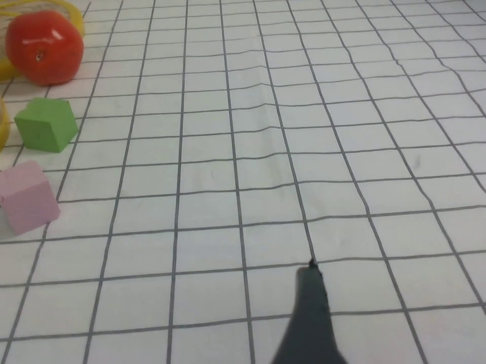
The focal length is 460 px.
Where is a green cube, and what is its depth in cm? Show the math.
Position in the image: (46, 124)
Edge pixels: (36, 97), (57, 152)
Apparent size = sqrt((57 - 36)**2 + (152 - 97)**2) = 59 px
Real size ~ 5.5 cm
Distance from the camera = focal length * real size / apparent size = 460 * 5.5 / 59 = 42.9 cm
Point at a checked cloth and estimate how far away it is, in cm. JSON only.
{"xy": [308, 127], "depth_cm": 44.0}
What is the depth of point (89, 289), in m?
0.311
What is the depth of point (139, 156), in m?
0.415
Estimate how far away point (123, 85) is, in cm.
51.0
